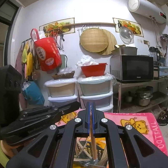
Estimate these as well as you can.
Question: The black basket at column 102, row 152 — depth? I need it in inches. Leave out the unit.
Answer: 8.5

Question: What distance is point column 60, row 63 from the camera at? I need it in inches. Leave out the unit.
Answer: 36.2

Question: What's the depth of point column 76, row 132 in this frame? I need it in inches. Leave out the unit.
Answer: 2.6

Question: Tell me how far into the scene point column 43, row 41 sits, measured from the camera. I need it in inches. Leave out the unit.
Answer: 27.0

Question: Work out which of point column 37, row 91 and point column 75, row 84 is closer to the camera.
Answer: point column 75, row 84

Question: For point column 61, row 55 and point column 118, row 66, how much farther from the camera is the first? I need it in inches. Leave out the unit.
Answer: 6.7

